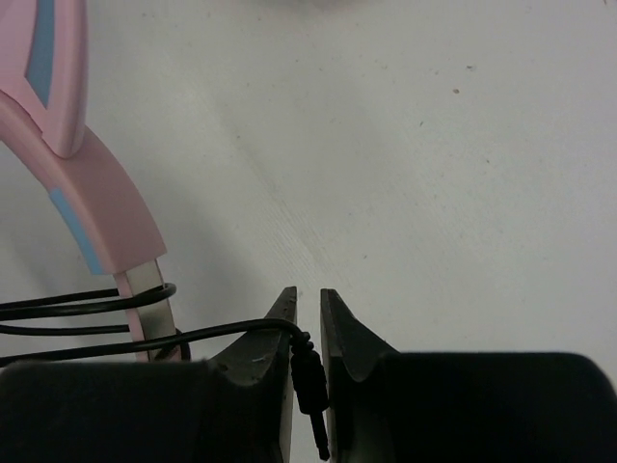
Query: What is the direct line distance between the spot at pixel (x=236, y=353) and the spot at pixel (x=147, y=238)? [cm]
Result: 4.8 cm
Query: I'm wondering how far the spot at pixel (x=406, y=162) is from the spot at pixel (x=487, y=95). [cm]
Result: 10.3 cm
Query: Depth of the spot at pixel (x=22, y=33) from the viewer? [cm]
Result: 8.2 cm
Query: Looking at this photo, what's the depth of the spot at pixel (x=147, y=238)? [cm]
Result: 11.1 cm
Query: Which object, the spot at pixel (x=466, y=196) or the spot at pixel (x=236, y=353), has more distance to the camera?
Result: The spot at pixel (x=466, y=196)
